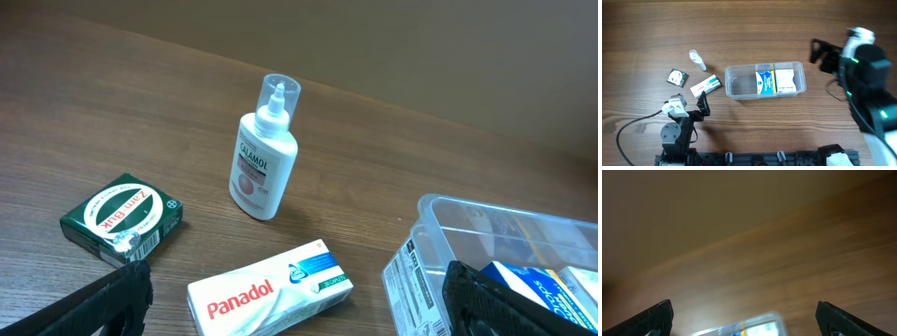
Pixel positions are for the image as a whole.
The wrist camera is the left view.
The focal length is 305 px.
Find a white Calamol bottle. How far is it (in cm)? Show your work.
Location: (261, 153)
Edge pixels: (236, 141), (297, 152)
Size in the image = √((297 - 236)² + (152 - 141)²) = 62 px
Actual size ≈ 5.6 cm
Depth = focal length × actual size / size in the image = 305 × 5.6 / 62 = 27.5 cm
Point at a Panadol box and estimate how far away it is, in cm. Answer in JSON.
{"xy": [269, 291], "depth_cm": 21.9}
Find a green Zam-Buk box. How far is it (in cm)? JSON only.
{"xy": [122, 216], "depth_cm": 23.6}
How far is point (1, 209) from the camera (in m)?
0.24
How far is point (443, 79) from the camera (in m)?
0.60
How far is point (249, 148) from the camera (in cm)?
26.1
